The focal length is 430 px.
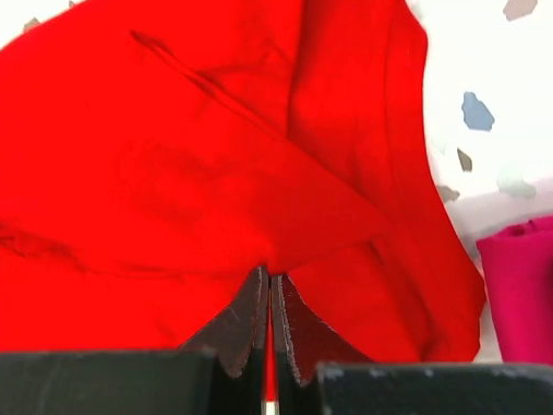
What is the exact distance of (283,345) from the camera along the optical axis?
0.081m

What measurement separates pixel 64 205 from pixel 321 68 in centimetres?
16.3

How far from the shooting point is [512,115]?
0.206 meters

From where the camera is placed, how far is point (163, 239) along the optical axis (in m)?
0.235

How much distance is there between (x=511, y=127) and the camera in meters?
0.206

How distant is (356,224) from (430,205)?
38 mm

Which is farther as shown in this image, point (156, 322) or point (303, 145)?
point (156, 322)

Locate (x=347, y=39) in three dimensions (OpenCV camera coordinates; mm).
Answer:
(35, -82, 214)

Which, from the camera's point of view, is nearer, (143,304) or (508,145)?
(508,145)

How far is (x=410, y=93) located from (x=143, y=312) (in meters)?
0.194

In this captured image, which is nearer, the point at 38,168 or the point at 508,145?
the point at 508,145

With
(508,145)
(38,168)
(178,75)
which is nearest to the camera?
(508,145)

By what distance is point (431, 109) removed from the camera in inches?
8.40

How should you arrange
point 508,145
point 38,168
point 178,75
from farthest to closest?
point 38,168 → point 178,75 → point 508,145

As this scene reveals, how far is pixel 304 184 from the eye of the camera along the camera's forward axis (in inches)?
8.69

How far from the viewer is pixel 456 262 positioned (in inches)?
8.39

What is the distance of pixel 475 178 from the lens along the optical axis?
213 millimetres

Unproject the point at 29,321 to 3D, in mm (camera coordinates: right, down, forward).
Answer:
(-164, 76, 278)

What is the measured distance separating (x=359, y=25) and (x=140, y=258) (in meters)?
0.167

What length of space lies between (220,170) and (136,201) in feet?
0.169

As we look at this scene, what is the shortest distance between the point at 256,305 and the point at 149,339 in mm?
176

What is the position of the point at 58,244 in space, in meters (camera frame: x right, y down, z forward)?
(-0.132, 0.022, 0.257)

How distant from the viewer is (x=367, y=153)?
0.709 ft
